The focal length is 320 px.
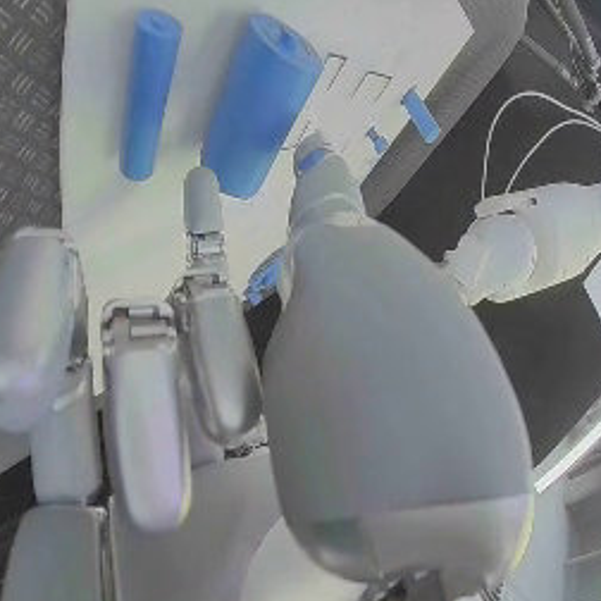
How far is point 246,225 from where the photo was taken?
0.257 metres

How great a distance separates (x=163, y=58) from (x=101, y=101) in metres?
0.029

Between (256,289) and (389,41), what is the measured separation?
0.269 m

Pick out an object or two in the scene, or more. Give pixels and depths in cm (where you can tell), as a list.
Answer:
- thick blue cylinder (261,106)
- thin blue cylinder (151,89): 8.1 cm

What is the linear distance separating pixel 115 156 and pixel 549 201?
483 mm

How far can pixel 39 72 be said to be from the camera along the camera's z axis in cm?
6.4

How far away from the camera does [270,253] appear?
0.362 meters

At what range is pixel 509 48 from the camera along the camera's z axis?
47.9cm

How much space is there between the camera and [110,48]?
0.242 feet

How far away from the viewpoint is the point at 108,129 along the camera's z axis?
0.095 meters

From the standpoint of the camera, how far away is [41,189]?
0.094m

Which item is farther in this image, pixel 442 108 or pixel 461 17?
pixel 442 108

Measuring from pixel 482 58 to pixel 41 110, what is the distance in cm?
55.4

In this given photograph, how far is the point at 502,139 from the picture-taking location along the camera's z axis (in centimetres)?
68.6

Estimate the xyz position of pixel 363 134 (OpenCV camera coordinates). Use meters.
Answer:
(0.057, -0.116, 0.264)

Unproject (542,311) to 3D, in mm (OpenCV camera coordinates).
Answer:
(855, 48, 962)

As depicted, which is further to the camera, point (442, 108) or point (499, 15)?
point (442, 108)

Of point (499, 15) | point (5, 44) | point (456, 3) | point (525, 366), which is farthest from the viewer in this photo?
point (525, 366)
